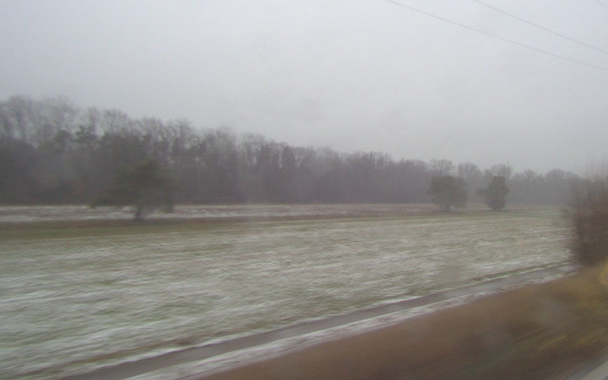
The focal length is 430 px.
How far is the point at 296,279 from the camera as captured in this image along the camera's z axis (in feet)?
73.4

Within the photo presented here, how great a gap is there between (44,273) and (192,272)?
26.2 ft

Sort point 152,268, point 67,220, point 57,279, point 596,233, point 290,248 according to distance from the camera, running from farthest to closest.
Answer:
point 67,220
point 290,248
point 152,268
point 57,279
point 596,233

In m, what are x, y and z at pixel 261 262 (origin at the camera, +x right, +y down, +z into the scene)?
(-2.74, 4.55, 27.98)

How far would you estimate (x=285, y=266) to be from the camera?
87.5 ft

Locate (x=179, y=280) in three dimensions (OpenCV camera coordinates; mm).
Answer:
(-6323, 4472, 22262)

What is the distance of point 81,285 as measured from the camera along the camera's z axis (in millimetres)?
21221

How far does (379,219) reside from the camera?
73019 millimetres

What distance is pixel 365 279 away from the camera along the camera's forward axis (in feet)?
72.9

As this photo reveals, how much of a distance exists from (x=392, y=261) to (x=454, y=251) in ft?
24.6

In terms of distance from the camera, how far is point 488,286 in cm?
1974

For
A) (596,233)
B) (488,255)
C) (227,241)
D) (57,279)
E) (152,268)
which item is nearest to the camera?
(596,233)

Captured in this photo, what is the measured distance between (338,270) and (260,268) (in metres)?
4.71

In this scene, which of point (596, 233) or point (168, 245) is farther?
point (168, 245)

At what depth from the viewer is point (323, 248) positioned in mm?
34984

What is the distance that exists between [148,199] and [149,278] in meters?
34.6

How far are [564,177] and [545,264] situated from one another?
13046 mm

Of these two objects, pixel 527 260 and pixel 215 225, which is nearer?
pixel 527 260

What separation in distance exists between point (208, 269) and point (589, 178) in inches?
785

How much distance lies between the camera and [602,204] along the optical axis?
13682 millimetres

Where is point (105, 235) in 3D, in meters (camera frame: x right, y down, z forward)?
(-18.98, 4.21, 42.37)

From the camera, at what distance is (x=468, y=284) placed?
20127 mm

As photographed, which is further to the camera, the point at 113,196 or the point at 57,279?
the point at 113,196
